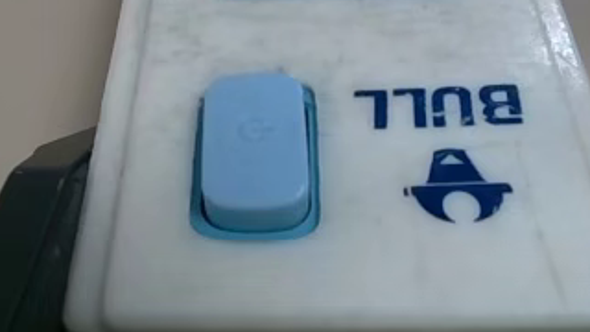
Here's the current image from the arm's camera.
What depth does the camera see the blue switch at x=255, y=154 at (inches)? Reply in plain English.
From where the picture was taken, the blue switch at x=255, y=154 is about 2.8 in away.
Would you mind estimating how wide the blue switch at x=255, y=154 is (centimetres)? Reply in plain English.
Measured across, the blue switch at x=255, y=154 comes to 1.1 cm.
